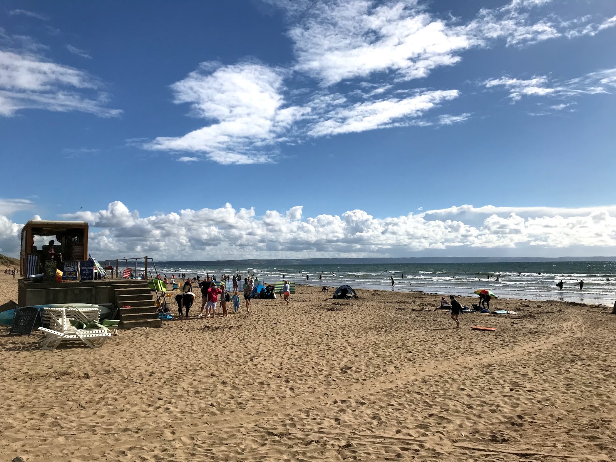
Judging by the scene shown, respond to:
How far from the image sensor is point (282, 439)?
202 inches

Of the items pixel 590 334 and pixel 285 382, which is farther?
pixel 590 334

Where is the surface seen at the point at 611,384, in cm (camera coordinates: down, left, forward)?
(306, -606, 772)

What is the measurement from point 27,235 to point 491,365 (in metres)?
16.2

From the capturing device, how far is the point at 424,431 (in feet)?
17.9

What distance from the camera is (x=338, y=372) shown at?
8.16 metres

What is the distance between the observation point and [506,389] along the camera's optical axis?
728cm

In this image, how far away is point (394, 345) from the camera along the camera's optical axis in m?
10.9

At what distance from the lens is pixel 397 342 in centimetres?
1131

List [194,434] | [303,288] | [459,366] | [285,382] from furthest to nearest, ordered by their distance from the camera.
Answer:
[303,288], [459,366], [285,382], [194,434]

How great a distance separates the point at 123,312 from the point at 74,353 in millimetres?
3607

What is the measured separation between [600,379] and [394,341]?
4.93 meters

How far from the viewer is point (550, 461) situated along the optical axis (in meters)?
4.72

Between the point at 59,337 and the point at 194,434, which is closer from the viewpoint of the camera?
the point at 194,434

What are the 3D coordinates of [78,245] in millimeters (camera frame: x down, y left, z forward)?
(567, 9010, 15195)

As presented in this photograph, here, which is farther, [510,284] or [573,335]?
[510,284]

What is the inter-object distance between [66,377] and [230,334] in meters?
5.40

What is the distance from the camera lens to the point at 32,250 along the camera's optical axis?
1454 cm

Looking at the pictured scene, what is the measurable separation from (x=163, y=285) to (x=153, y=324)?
683 centimetres

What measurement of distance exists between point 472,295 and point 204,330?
26.7m

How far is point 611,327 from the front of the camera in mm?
15789

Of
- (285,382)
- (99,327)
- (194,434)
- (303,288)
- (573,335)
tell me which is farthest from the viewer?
(303,288)

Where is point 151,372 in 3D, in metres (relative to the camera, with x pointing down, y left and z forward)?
(2.83, 3.14, 7.77)
